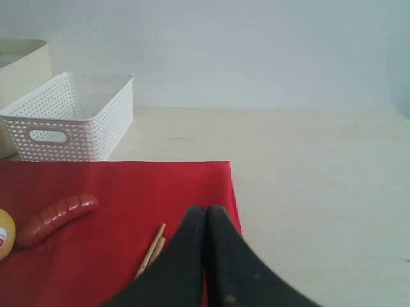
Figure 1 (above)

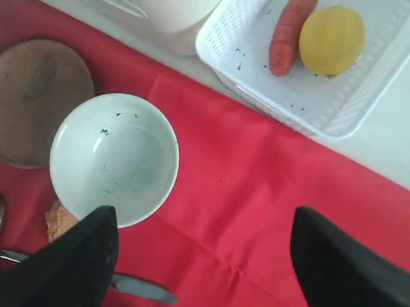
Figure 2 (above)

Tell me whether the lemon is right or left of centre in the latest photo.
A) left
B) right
B)
